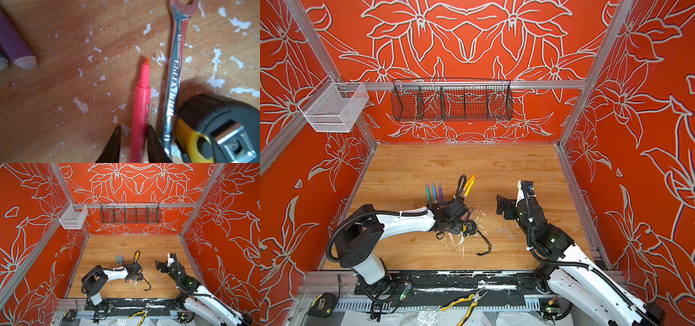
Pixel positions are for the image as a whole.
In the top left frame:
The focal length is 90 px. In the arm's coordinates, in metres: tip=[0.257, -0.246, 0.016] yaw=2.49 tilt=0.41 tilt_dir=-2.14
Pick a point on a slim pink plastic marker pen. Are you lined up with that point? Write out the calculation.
Slim pink plastic marker pen: at (140, 107)
Spot straight below the gripper: (131, 131)
Error right in the picture ≈ 0.009 m
Error up in the picture ≈ 0.027 m
Picture right, in the arm's axes = (cos(yaw), sin(yaw)) = (cos(2.49), sin(2.49)) = (-0.795, 0.606)
Picture up, in the arm's axes = (-sin(yaw), cos(yaw)) = (-0.606, -0.795)
Move = error right × picture right + error up × picture up = 0.009 × (-0.795, 0.606) + 0.027 × (-0.606, -0.795) = (-0.024, -0.016) m
New position = tip + move = (0.257, -0.246) + (-0.024, -0.016) = (0.233, -0.262) m
Length of the move = √((-0.024)² + (-0.016)²) = 0.029 m
Lined up (within 0.02 m)? 0.029 ≥ 0.02, so no
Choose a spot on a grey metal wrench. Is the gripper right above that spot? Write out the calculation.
Grey metal wrench: at (173, 78)
Spot straight below the gripper: (131, 131)
Error right in the picture ≈ 0.040 m
Error up in the picture ≈ 0.050 m
Picture right, in the arm's axes = (cos(yaw), sin(yaw)) = (cos(2.49), sin(2.49)) = (-0.795, 0.606)
Picture up, in the arm's axes = (-sin(yaw), cos(yaw)) = (-0.606, -0.795)
Move = error right × picture right + error up × picture up = 0.040 × (-0.795, 0.606) + 0.050 × (-0.606, -0.795) = (-0.062, -0.016) m
New position = tip + move = (0.257, -0.246) + (-0.062, -0.016) = (0.195, -0.262) m
Length of the move = √((-0.062)² + (-0.016)²) = 0.064 m
Lined up (within 0.02 m)? 0.064 ≥ 0.02, so no
